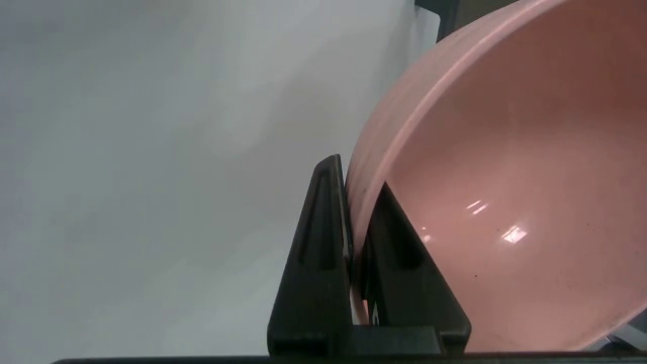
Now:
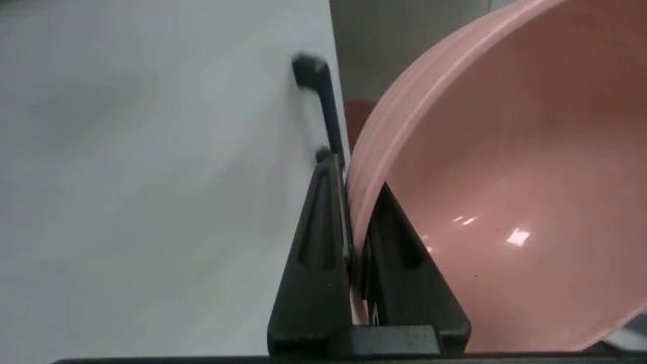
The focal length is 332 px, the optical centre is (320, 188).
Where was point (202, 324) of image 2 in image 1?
[258, 256]
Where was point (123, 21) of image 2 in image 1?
out of view
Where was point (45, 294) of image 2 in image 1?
[137, 185]
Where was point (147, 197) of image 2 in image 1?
[250, 100]
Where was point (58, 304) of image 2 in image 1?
[145, 200]
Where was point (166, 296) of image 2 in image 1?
[237, 218]
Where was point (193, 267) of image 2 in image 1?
[267, 193]
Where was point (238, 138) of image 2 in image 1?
[344, 56]
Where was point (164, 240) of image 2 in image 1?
[252, 154]
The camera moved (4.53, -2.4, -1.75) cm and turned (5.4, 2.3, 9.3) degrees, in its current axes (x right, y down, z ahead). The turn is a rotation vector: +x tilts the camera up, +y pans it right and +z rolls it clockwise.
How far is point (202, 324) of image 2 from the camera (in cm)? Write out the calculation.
Same point in image 1: (258, 256)
Lens distortion: small
Without the rotation = (258, 256) rotated by (-5.4, -2.3, -9.3) degrees = (257, 301)
Parallax in x = 257 - 202 = 55 px
Pixels from centre = 257 - 320 = -63 px
Depth = (focal length * move right - pixels from centre * move ahead) / parallax = (332 * 4.53 - (-63) * (-1.75)) / 55 = (1503.96 - 110.25) / 55 = 1393.71 / 55 = 25.3 cm
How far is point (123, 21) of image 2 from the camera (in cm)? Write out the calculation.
Same point in image 1: out of view, so can't triangulate
Depth: about 12.4 cm
